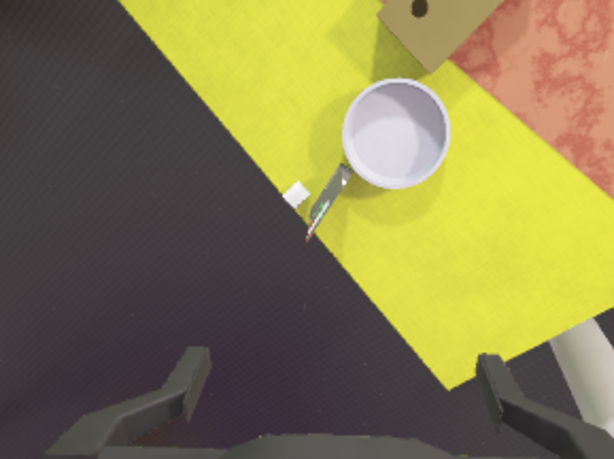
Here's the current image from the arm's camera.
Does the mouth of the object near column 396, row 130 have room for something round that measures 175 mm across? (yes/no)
No.
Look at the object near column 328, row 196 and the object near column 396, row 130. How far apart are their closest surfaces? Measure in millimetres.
6 mm.
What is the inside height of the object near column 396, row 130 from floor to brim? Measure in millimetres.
15 mm.
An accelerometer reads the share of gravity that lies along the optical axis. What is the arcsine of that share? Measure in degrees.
67°.
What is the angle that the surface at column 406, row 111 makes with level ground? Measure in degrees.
0°.
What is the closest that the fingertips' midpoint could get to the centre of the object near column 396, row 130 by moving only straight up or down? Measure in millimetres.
42 mm.
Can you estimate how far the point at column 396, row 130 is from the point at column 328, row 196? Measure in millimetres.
82 mm.
